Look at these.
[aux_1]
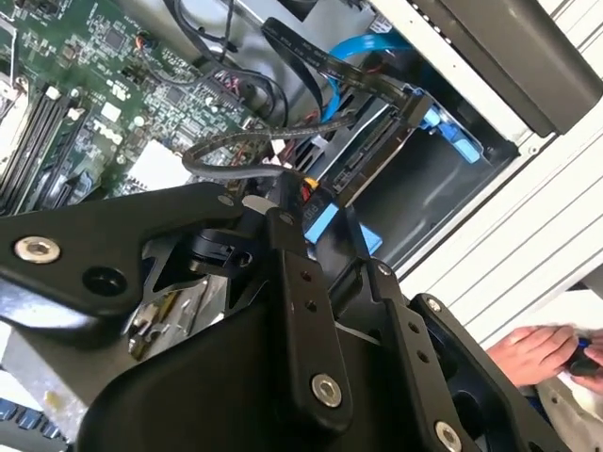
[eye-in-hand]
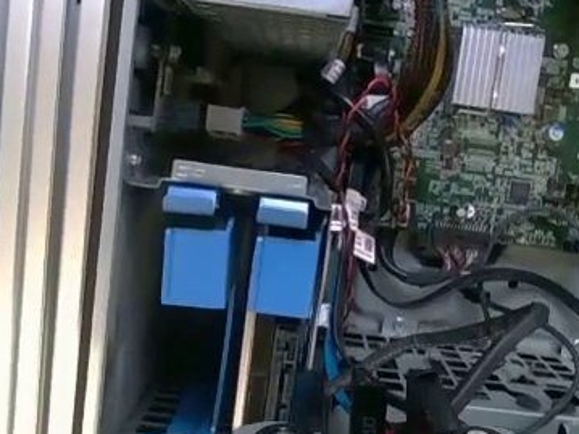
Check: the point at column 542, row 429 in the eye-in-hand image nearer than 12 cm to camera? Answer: nope
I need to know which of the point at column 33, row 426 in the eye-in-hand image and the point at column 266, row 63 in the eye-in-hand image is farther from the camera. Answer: the point at column 33, row 426 in the eye-in-hand image
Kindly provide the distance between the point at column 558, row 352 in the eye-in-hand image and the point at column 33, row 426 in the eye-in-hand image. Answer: 30.8 cm
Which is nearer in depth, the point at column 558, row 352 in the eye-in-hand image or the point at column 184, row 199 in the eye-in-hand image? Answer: the point at column 184, row 199 in the eye-in-hand image
